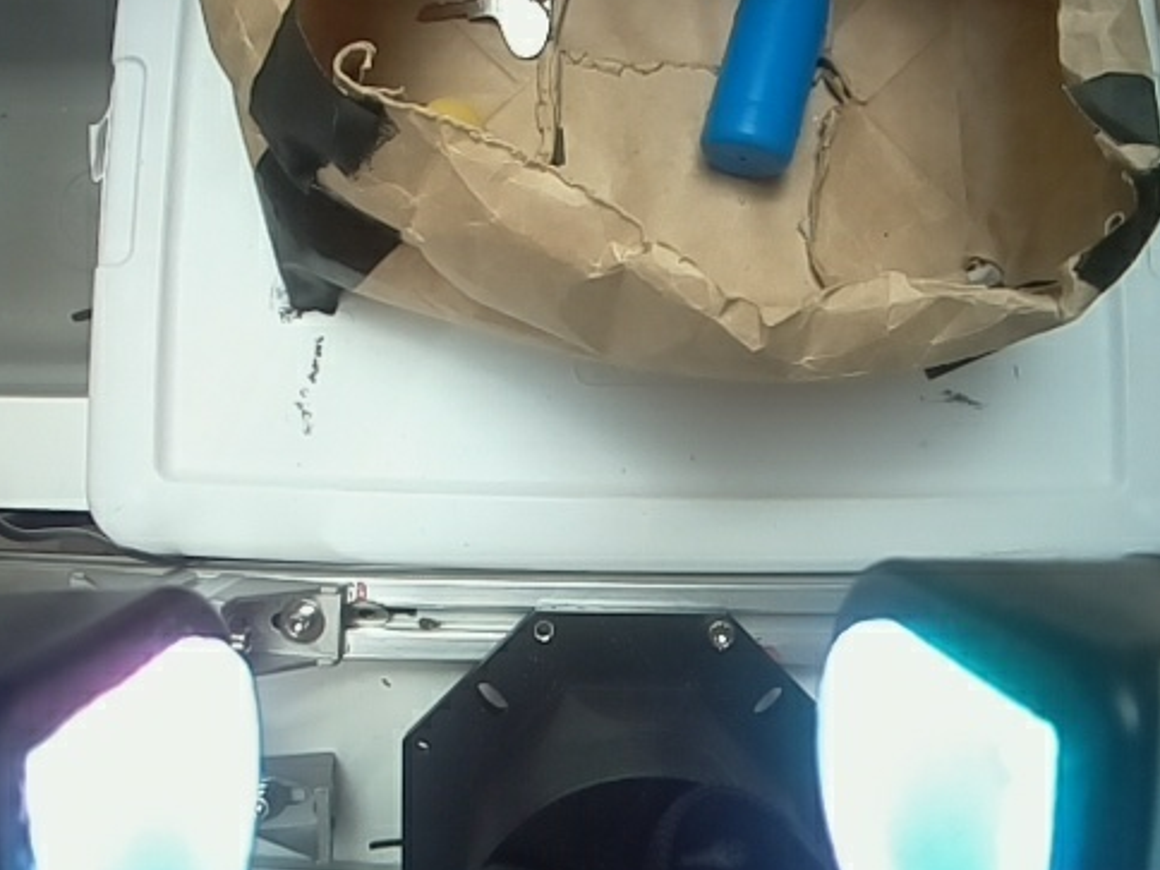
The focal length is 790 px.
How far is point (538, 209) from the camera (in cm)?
18.0
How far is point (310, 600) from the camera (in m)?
0.275
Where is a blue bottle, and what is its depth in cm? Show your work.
Position in the image: (751, 130)
Opposite edges: (734, 19), (820, 41)
Apparent span = sqrt((820 - 734)^2 + (41 - 19)^2) = 89 px
True span ≈ 3.1 cm
Distance from the camera = focal length * true span / apparent span = 790 * 3.1 / 89 = 27.5 cm
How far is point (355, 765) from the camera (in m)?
0.272
